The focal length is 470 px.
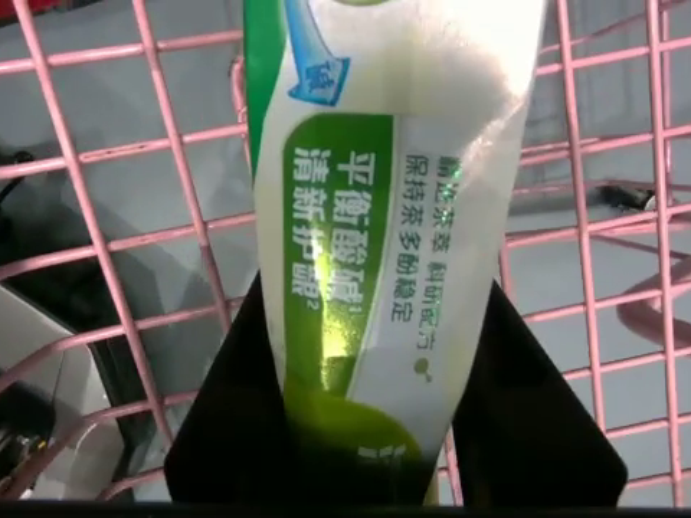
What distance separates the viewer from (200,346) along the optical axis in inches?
27.75

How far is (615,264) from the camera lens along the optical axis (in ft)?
2.418

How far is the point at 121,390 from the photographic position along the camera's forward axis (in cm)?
54.2

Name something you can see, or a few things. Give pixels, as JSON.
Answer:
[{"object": "cart wires", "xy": [111, 274]}, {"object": "package", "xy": [395, 215]}]

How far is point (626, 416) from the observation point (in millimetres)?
804

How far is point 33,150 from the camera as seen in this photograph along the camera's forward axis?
26.80 inches
